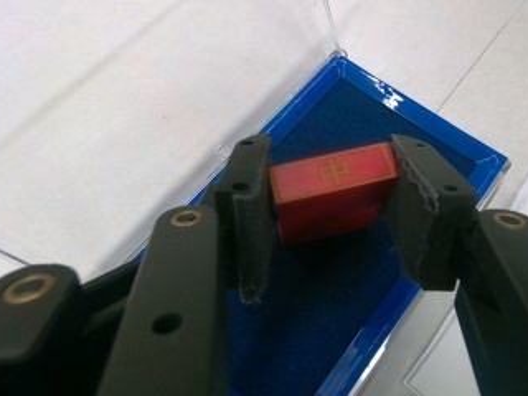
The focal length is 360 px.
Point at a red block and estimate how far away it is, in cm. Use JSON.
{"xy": [330, 188], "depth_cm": 8.1}
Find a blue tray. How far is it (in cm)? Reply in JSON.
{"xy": [309, 335], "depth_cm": 11.5}
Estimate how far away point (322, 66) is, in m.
0.15
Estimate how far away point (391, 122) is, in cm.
14.5
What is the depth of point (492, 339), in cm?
6.4
